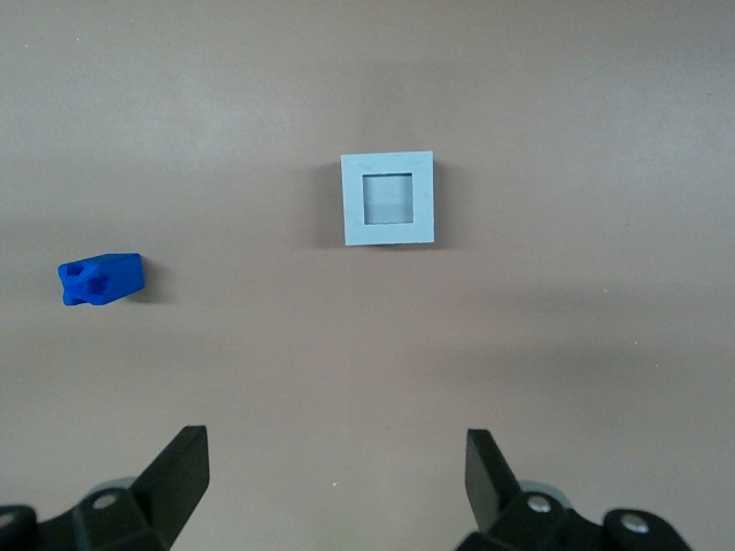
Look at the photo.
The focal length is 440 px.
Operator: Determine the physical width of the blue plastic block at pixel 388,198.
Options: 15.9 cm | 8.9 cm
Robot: 8.9 cm
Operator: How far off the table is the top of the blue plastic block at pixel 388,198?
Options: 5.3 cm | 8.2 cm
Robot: 8.2 cm
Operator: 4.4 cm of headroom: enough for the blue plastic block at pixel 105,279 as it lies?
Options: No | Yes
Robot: No
